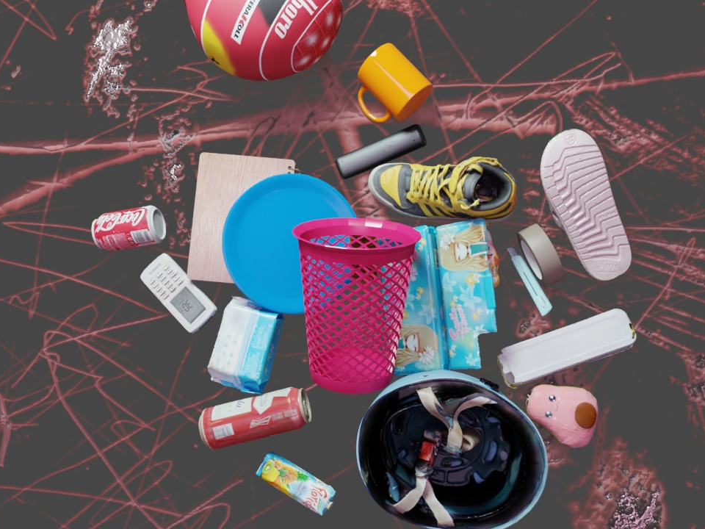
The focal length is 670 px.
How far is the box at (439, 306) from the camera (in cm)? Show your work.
Endpoints: (446, 224), (446, 369)
Physical size ≈ 22.2 cm
Size in the image = 369 - 224 = 145 px
Depth = focal length * physical size / size in the image = 670 * 22.2 / 145 = 102.6 cm
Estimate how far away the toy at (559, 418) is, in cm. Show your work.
Endpoints: (527, 412), (598, 412)
Physical size ≈ 10.8 cm
Size in the image = 598 - 527 = 71 px
Depth = focal length * physical size / size in the image = 670 * 10.8 / 71 = 101.9 cm
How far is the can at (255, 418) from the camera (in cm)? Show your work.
Endpoints: (198, 431), (309, 403)
Physical size ≈ 18.1 cm
Size in the image = sqrt((309 - 198)^2 + (431 - 403)^2) = 114 px
Depth = focal length * physical size / size in the image = 670 * 18.1 / 114 = 106.4 cm
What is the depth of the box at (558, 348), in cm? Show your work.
Endpoints: (501, 370), (632, 325)
Physical size ≈ 21.4 cm
Size in the image = sqrt((632 - 501)^2 + (370 - 325)^2) = 139 px
Depth = focal length * physical size / size in the image = 670 * 21.4 / 139 = 103.2 cm
